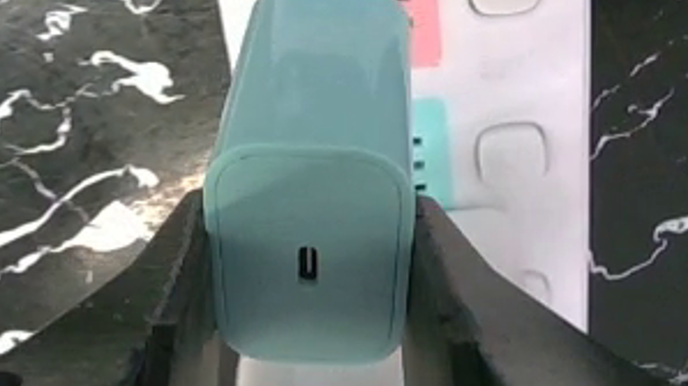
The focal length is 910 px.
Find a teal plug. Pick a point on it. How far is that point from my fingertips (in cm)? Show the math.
Where the fingertips would meet: pixel (312, 208), depth ≈ 14.9 cm
Teal plug: pixel (310, 197), depth ≈ 11.7 cm
Forward = object depth - fingertip depth = 11.7 - 14.9 = -3.2 cm
Right of the fingertips ≈ 0.0 cm
Down from the fingertips ≈ -0.6 cm
Distance = sqrt(forward^2 + right^2 + down^2) = sqrt((-3.2)^2 + 0.0^2 + (-0.6)^2) = 3.3 cm
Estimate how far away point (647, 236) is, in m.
0.254
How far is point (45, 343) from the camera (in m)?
0.084
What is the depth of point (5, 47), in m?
0.226
